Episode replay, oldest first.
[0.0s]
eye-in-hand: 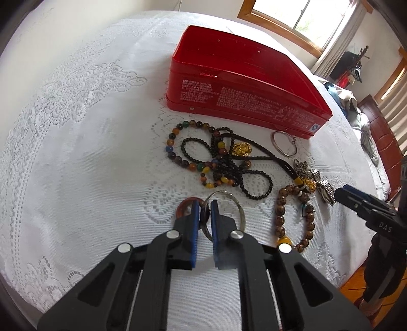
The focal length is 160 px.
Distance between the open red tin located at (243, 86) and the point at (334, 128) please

32.8 centimetres

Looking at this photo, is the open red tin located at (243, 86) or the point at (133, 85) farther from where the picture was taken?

The point at (133, 85)

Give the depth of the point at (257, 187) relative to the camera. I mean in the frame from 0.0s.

16.1 centimetres

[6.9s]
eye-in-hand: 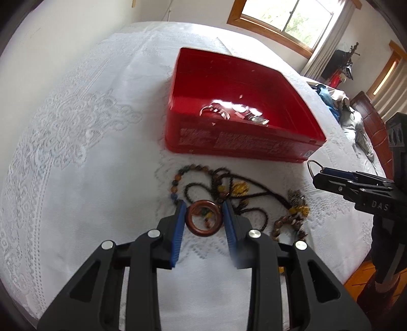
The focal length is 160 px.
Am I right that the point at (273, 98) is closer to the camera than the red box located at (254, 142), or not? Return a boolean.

False

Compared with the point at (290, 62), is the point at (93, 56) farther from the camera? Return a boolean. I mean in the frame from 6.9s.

False

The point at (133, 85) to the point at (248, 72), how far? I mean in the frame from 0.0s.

24.1 centimetres

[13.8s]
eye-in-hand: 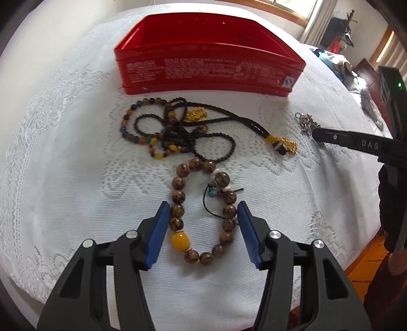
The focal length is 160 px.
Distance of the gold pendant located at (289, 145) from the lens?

15.9 centimetres

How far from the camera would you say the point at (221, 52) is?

13.6 centimetres

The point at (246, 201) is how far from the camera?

13.2 centimetres

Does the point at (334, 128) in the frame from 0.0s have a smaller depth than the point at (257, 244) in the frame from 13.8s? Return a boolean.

False

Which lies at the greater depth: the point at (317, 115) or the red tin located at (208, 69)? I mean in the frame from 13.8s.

The point at (317, 115)

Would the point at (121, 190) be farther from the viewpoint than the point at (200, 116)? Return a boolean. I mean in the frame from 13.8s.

False

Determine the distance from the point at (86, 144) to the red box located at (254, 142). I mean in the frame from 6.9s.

23.7 centimetres

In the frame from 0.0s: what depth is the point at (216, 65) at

27.2 centimetres

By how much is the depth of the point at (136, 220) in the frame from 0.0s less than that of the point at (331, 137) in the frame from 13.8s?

2.1 centimetres

